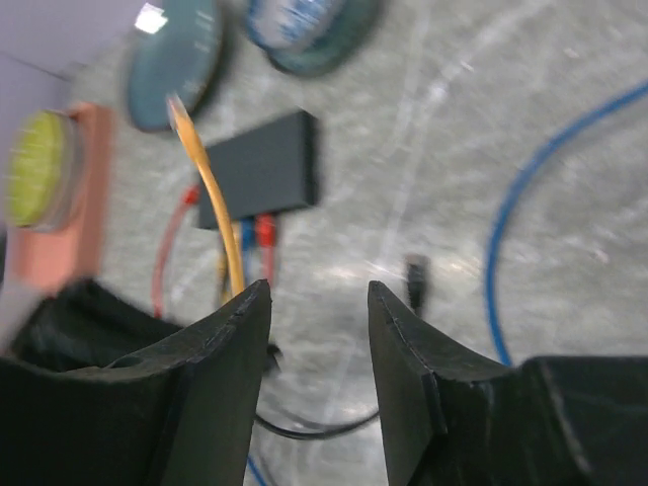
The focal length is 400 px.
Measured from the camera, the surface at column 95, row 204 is 62.1 cm away.
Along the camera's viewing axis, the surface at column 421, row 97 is 35.4 cm out.
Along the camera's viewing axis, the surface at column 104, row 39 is 72.1 cm out.
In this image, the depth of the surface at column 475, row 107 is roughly 32.6 cm.
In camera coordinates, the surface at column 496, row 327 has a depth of 29.3 cm.
